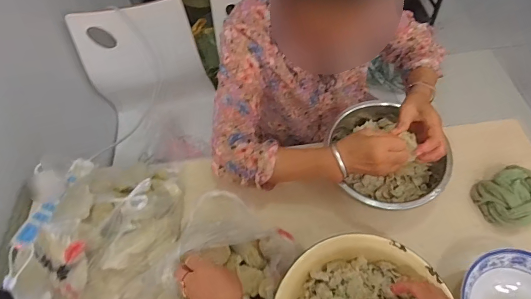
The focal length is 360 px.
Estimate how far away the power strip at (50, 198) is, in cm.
73.3
